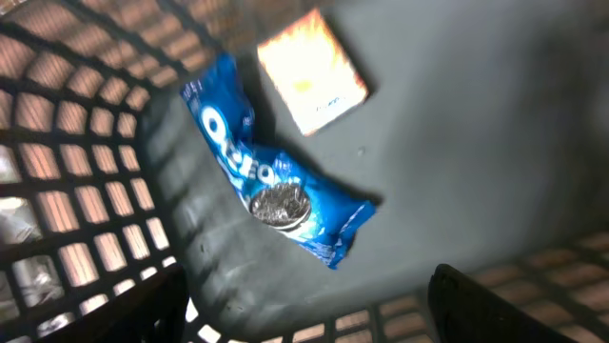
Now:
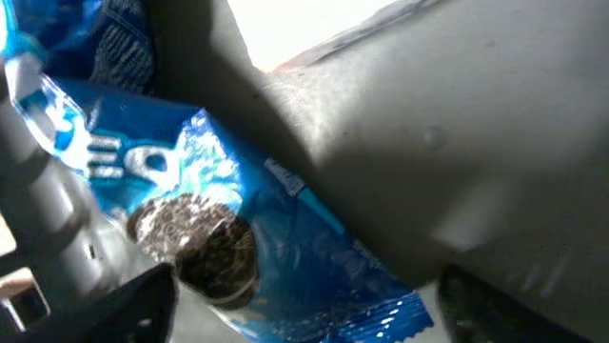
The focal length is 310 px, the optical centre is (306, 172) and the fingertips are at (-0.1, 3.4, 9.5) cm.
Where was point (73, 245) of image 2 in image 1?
[192, 245]
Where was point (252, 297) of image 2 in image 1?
[309, 217]
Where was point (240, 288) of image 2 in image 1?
[304, 215]
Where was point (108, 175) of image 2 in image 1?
[251, 178]
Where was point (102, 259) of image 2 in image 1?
[208, 251]
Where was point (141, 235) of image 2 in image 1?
[255, 208]
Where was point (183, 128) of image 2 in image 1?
[276, 158]
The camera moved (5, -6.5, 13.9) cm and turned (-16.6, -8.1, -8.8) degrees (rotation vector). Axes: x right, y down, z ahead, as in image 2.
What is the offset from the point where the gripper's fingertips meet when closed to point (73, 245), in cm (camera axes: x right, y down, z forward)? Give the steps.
Match in image 1: (192, 245)
Lens distortion: small
Corrected for the turn = (192, 245) rotated by (16.6, 8.1, 8.8) degrees = (239, 139)
Disparity in x = 239 − 73 = 166 px
Pixels from centre = 239 − 306 = -67 px
Depth = (focal length × move right − pixels from centre × move ahead) / disparity = (310 × 5 − (-67) × 13.9) / 166 = (1550 − (-931.3)) / 166 = 2481.3 / 166 = 14.9 cm
Right of the camera = (x − centre x) × depth / focal length = (73 − 306) × 14.9 / 310 = -11.2 cm
Down from the camera = (y − centre y) × depth / focal length = (245 − 172) × 14.9 / 310 = 3.5 cm
From the fingertips = (right, down, depth) − fingertips = (-11.2, 3.5, 14.9) − (-0.1, 3.4, 9.5) = (-11.1, 0.1, 5.4) cm
Between the fingers? no
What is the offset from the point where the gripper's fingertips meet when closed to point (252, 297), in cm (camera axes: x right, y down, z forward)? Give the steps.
Match in image 1: (309, 217)
Lens distortion: small
Corrected for the turn = (309, 217) rotated by (16.6, 8.1, 8.8) degrees = (353, 130)
Disparity in y = 130 − 297 = -167 px
Pixels from centre = 130 − 172 = -42 px
Depth = (focal length × move down − pixels from centre × move ahead) / disparity = (310 × (-6.5) − (-42) × 13.9) / (-167) = (-2015 − (-583.8)) / (-167) = -1431.2 / (-167) = 8.6 cm
Right of the camera = (x − centre x) × depth / focal length = (252 − 306) × 8.6 / 310 = -1.5 cm
Down from the camera = (y − centre y) × depth / focal length = (297 − 172) × 8.6 / 310 = 3.5 cm
From the fingertips = (right, down, depth) − fingertips = (-1.5, 3.5, 8.6) − (-0.1, 3.4, 9.5) = (-1.4, 0.1, -0.9) cm
Between the fingers? yes
